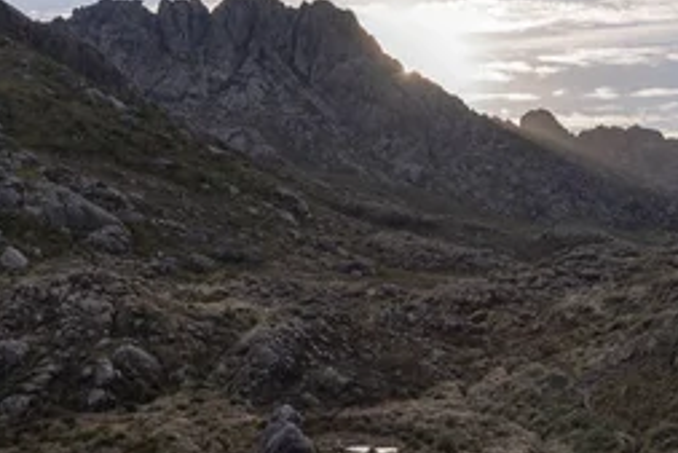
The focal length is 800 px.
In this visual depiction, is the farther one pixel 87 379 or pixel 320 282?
pixel 320 282

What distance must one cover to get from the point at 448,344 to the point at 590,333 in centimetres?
1090

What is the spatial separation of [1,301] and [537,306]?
141ft

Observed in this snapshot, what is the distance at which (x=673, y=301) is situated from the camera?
52993 mm

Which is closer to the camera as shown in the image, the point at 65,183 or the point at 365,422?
the point at 365,422

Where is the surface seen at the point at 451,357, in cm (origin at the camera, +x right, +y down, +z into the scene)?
(816, 936, 5671)

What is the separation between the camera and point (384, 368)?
1971 inches

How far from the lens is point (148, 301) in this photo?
164 feet

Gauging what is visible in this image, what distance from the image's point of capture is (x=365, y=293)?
7532 cm

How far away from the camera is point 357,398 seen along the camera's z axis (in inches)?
1787

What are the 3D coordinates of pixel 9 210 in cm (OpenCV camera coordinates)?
(-2589, -131, 7050)

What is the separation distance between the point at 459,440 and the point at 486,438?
1519mm

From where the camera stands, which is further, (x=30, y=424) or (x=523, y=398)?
(x=523, y=398)

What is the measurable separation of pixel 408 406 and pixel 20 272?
95.7 feet

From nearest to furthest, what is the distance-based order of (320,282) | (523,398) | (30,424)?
(30,424) < (523,398) < (320,282)

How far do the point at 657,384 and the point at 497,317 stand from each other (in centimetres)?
2674

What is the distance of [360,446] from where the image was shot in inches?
1472

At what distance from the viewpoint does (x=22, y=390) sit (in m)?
39.7

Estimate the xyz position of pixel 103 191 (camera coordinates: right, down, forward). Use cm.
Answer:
(-2252, -343, 8447)

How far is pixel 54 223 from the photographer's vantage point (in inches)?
2833

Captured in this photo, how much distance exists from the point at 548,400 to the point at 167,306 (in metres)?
23.3

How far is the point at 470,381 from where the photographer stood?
50.9m

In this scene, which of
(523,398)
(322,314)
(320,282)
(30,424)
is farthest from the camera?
(320,282)
